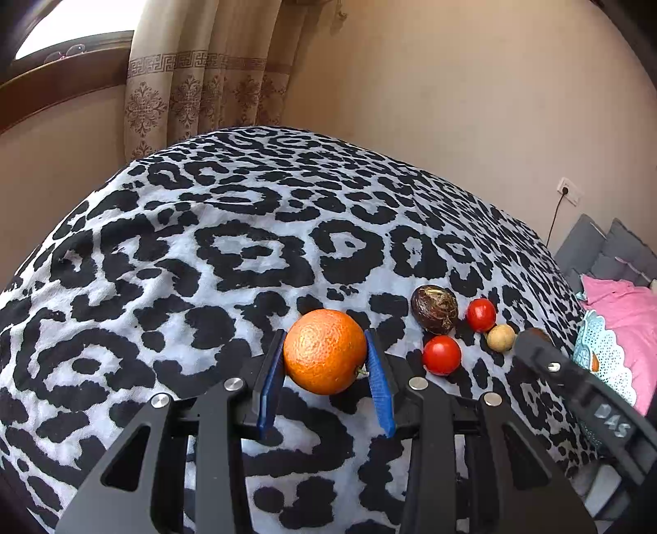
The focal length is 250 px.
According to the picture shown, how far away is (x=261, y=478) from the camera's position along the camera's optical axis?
89mm

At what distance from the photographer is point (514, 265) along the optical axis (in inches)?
11.77

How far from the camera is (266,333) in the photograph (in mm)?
149

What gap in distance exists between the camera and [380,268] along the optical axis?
0.711 feet

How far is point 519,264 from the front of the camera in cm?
30.7

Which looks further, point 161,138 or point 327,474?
point 161,138

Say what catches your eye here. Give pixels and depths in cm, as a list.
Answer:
- dark fruit (434,308): 17.6 cm
- tan fruit (500,337): 17.4 cm
- leopard-print bed (205,255): 17.6 cm

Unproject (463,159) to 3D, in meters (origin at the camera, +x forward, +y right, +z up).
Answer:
(0.948, 0.628, 0.509)

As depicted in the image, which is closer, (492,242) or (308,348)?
(308,348)

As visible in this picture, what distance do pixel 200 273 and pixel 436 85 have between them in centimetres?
117.1

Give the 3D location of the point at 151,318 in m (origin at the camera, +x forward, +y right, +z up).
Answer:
(0.131, -0.110, -0.030)

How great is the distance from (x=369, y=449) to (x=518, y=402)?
0.146 metres

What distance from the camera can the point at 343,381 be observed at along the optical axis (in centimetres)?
9.8

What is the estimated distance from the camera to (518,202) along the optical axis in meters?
0.949

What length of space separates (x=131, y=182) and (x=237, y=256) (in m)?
0.151

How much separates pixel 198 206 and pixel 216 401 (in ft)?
0.567

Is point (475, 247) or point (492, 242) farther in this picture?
point (492, 242)

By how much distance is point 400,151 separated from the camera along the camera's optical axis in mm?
1033
